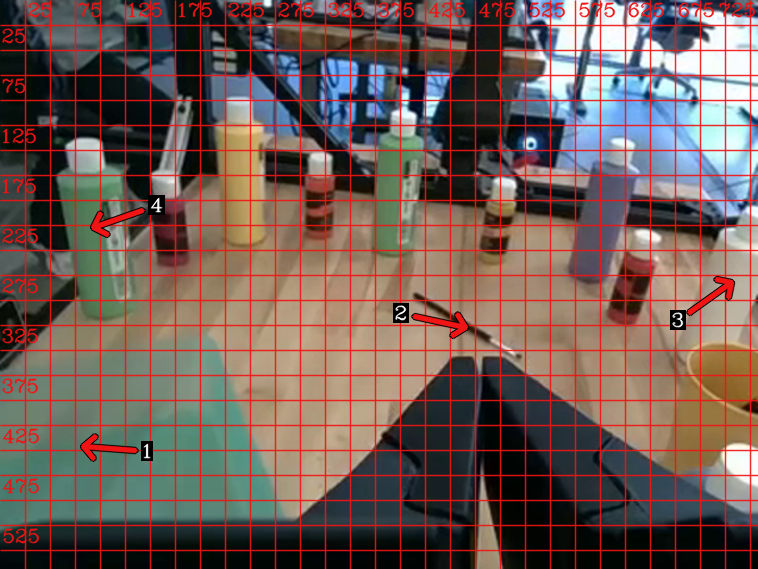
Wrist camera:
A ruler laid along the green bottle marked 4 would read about 16 centimetres.
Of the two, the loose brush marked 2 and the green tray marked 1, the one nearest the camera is the green tray.
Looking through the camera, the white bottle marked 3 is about 57 centimetres away.
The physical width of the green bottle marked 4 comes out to 5 centimetres.
